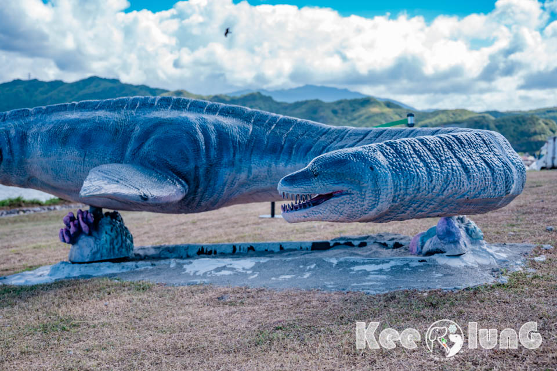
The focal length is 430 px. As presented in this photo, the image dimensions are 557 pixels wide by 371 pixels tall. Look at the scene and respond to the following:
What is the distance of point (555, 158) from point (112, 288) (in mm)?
20207

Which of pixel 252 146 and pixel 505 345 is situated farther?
pixel 252 146

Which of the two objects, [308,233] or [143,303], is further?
[308,233]

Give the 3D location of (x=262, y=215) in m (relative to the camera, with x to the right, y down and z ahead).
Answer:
(-0.45, 0.84, 12.16)

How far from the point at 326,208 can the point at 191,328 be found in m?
1.50

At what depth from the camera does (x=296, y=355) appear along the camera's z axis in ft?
9.48

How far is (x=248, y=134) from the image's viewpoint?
574 centimetres

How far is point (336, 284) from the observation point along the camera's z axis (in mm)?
4391

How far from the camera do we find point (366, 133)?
529 centimetres

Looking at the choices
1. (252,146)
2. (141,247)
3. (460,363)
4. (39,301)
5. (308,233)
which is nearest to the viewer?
(460,363)

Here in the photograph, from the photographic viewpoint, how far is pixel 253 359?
288 cm

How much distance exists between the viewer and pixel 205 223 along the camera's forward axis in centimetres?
1167

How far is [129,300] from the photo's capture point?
4410 millimetres

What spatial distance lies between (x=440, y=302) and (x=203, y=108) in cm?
391

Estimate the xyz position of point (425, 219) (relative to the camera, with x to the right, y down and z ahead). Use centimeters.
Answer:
(308, 72, 914)

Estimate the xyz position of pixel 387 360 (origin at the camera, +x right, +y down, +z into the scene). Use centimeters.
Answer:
(69, 109, 272)

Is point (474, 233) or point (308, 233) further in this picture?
point (308, 233)

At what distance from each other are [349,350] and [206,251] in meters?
4.04

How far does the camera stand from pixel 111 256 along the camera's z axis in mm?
5898

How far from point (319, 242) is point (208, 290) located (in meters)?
2.25

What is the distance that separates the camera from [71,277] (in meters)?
5.46

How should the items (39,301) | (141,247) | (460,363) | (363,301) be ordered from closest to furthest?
(460,363), (363,301), (39,301), (141,247)

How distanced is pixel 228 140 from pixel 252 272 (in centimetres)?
175
